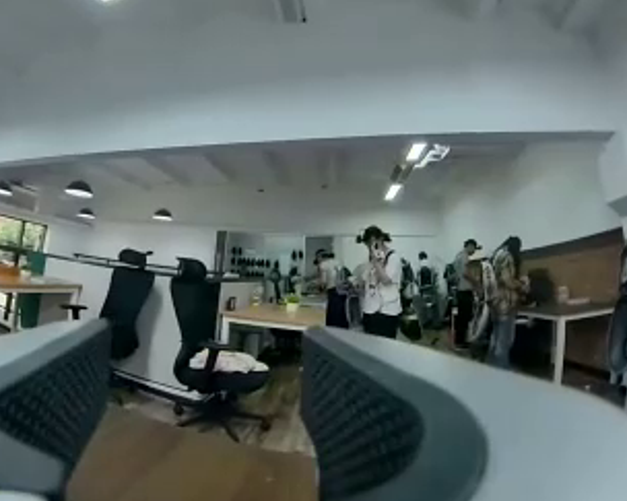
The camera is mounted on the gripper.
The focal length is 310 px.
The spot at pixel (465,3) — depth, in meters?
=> About 2.276 m.
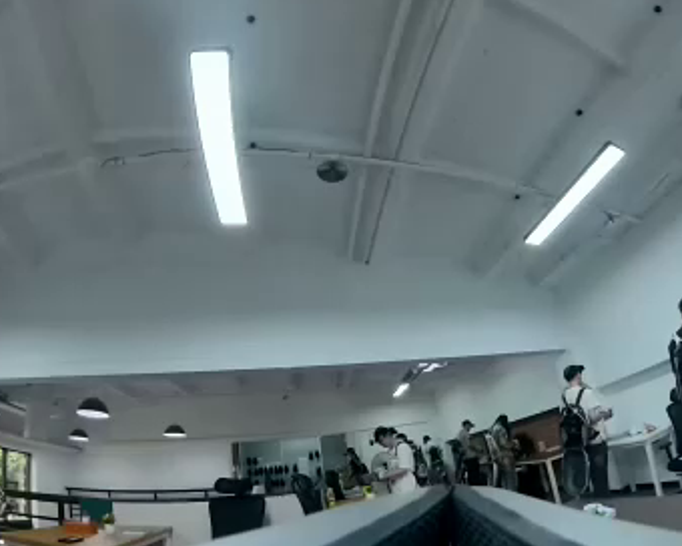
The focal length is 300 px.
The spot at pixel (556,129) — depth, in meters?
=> About 2.180 m.
